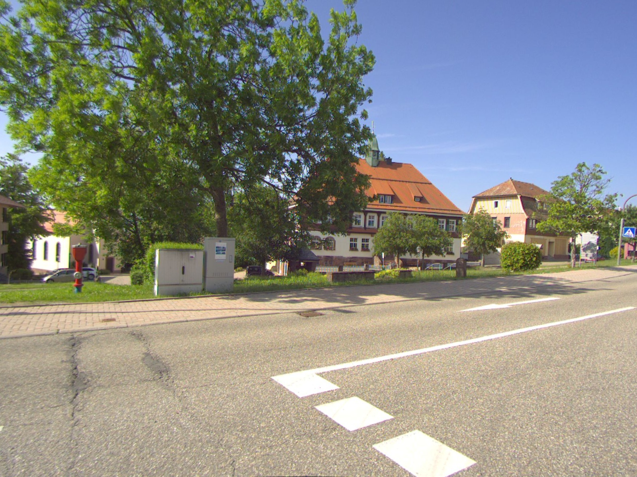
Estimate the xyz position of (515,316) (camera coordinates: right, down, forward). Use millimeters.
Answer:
(3890, 1488, 7880)

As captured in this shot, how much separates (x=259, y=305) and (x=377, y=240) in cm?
4516

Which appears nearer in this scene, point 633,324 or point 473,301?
point 633,324

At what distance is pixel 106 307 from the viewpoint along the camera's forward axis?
7.42 meters

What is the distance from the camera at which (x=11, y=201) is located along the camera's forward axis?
57.3 metres

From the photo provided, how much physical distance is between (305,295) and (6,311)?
19.4 feet

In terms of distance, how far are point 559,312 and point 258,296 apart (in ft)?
21.5

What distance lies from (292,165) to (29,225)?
70.1 m

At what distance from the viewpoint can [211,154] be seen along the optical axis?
945 cm

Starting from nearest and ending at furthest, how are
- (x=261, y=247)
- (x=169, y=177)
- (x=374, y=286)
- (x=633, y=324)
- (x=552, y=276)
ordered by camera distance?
(x=633, y=324)
(x=169, y=177)
(x=374, y=286)
(x=552, y=276)
(x=261, y=247)

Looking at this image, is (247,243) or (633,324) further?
(247,243)

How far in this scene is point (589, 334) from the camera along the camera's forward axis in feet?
21.3

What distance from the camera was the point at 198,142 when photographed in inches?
399

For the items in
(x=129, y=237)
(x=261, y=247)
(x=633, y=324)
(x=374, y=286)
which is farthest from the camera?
(x=261, y=247)

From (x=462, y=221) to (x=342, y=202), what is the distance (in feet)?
164

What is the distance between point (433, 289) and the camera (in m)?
11.6

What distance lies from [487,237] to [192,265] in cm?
5472

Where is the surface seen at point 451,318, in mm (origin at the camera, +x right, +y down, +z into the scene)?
(2521, 1471, 7515)

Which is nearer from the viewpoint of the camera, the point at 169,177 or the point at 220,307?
the point at 220,307

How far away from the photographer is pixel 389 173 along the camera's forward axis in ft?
217

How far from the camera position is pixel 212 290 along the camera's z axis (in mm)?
9671

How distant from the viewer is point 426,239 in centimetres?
5184

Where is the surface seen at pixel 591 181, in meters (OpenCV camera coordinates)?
(16.56, -3.32, 24.42)
